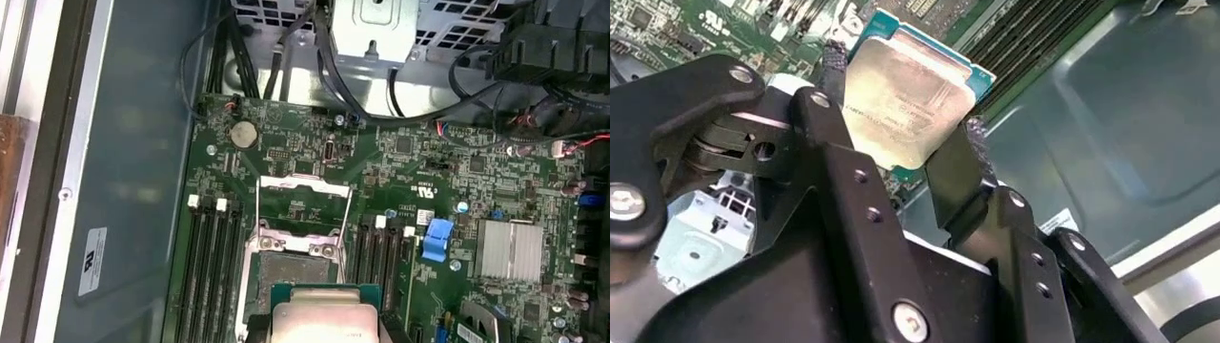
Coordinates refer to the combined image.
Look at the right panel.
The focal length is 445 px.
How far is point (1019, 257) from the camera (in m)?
0.091
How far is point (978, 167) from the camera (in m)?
0.132
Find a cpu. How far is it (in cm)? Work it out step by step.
Position in the image: (913, 92)
Edges: (847, 65), (953, 129)
Span in pixels = √((953 - 847)² + (129 - 65)²) = 124 px
Actual span ≈ 4.2 cm
Distance = focal length × actual span / span in pixels = 445 × 4.2 / 124 = 15.1 cm
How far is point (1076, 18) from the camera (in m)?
0.256
